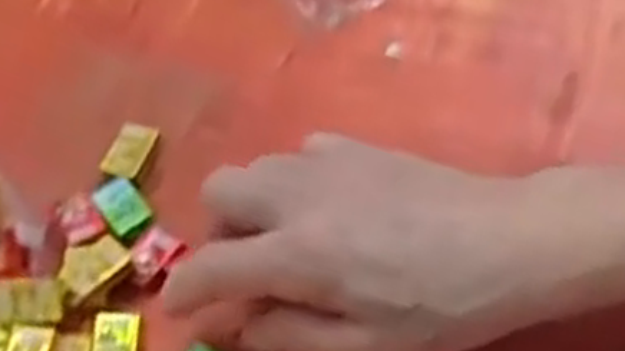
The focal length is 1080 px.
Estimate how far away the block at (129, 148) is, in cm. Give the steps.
Opposite edges: (143, 124), (116, 177)
Real span ≈ 2.5 cm
Span in pixels = √((143 - 116)² + (177 - 124)²) = 59 px
Distance = focal length · real span / span in pixels = 1080 · 2.5 / 59 = 45.8 cm
